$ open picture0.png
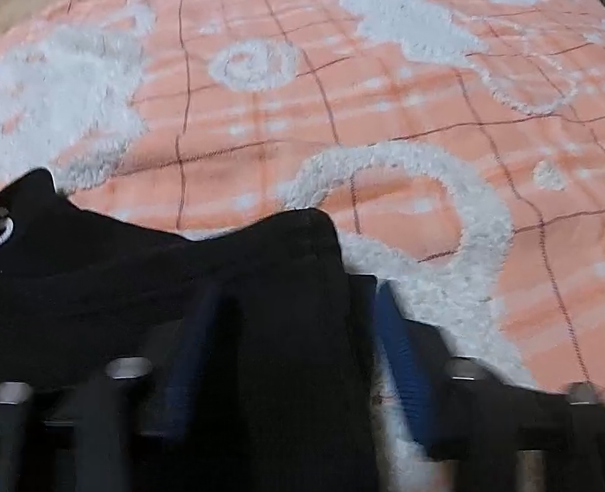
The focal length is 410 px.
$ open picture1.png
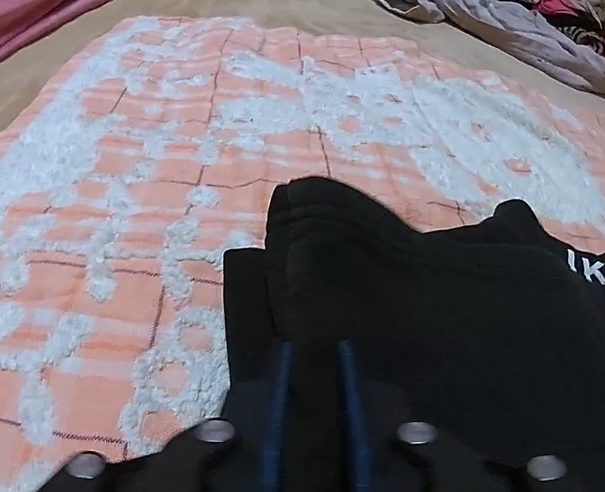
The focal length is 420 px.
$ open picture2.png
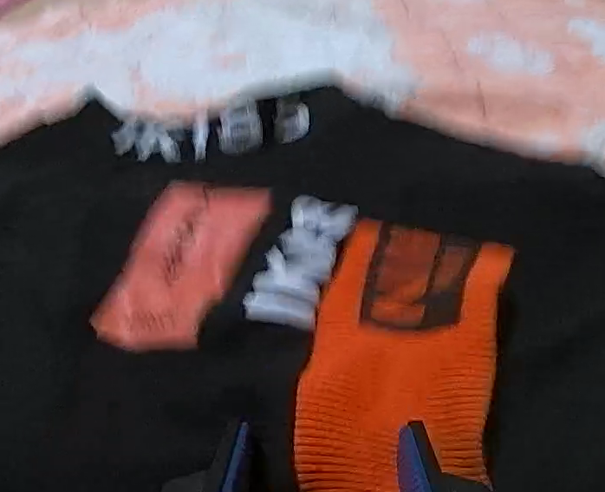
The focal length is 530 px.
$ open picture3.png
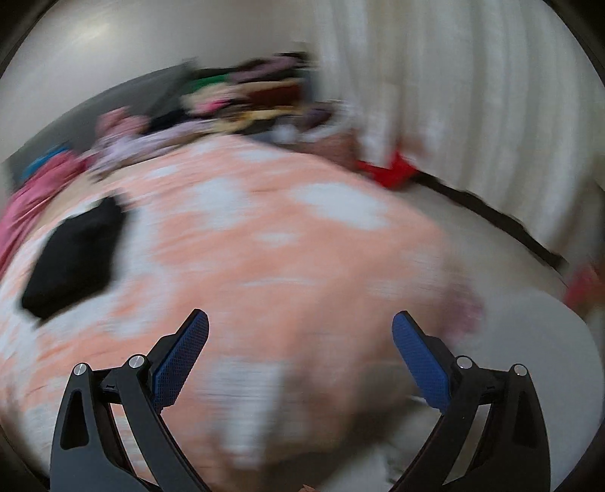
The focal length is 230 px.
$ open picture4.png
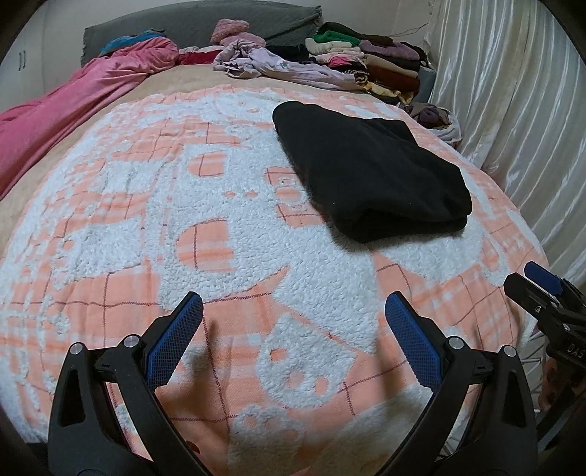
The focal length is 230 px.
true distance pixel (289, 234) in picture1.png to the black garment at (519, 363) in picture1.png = 107 mm
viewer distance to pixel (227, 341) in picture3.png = 167 mm
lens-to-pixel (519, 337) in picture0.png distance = 133 mm
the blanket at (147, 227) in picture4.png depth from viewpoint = 168 mm
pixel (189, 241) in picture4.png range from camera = 166 mm
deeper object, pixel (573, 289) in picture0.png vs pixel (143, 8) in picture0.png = pixel (143, 8) in picture0.png
